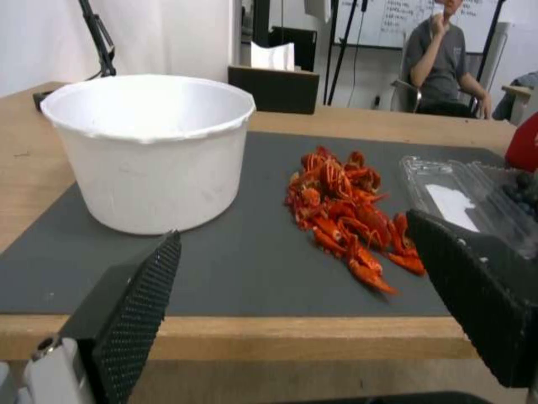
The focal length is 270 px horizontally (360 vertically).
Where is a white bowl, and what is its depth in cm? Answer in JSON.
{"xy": [154, 143], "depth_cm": 23.3}
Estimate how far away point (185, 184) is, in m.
0.270
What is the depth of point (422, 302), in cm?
24.7
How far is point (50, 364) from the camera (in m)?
0.062
